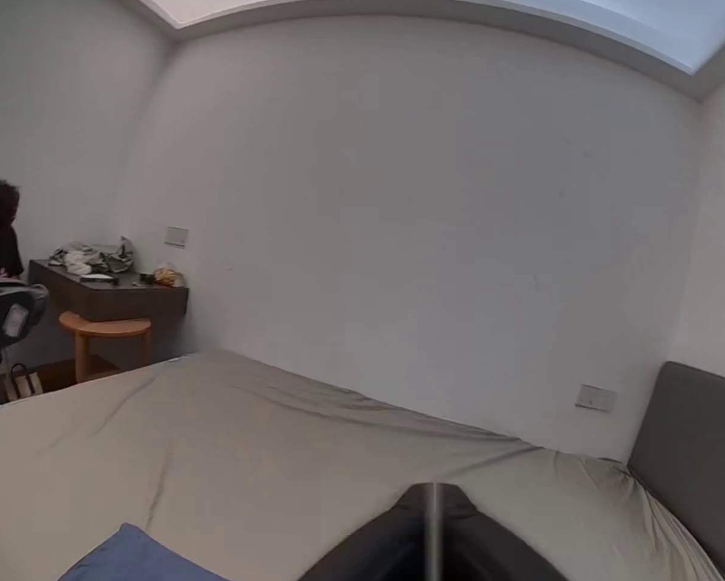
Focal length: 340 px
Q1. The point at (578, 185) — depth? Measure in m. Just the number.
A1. 1.187

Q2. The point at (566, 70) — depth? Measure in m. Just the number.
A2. 1.205

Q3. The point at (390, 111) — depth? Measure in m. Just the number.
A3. 1.430

